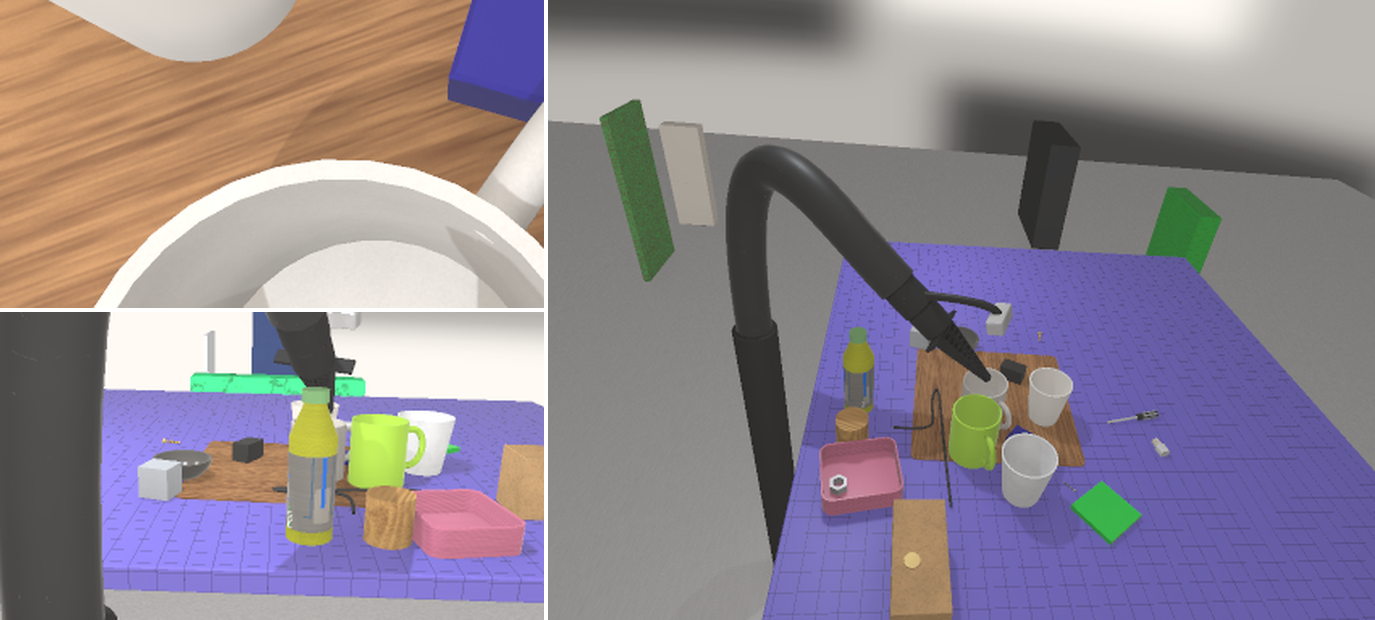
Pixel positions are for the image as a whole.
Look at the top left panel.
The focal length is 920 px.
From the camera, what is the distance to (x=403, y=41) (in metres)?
0.23

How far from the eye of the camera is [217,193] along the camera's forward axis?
14.2 centimetres

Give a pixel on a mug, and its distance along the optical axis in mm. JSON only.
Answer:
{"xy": [323, 300], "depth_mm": 212}

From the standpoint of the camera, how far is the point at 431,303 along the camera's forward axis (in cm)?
20.7

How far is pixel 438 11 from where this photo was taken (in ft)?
0.74

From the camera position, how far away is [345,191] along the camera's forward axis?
14.9 centimetres

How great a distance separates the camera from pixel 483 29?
20.1cm
